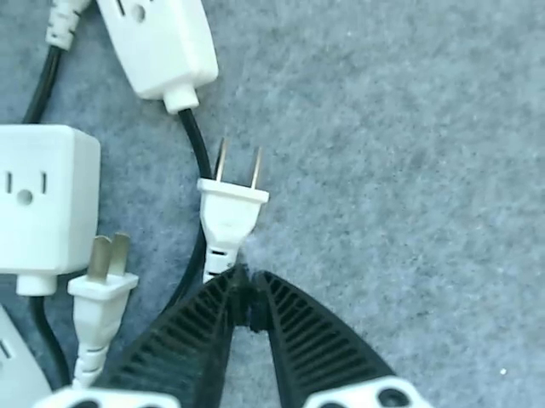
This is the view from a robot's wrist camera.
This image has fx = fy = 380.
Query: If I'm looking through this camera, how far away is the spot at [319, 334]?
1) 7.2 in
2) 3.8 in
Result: 2
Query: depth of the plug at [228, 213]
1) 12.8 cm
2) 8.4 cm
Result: 1
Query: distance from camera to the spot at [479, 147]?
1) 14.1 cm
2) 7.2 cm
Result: 1
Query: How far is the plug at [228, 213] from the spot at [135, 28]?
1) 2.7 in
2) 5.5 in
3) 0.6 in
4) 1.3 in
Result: 1
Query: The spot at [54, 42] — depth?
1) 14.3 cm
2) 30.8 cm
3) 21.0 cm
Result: 1
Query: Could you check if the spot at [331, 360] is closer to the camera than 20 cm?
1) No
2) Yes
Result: 2
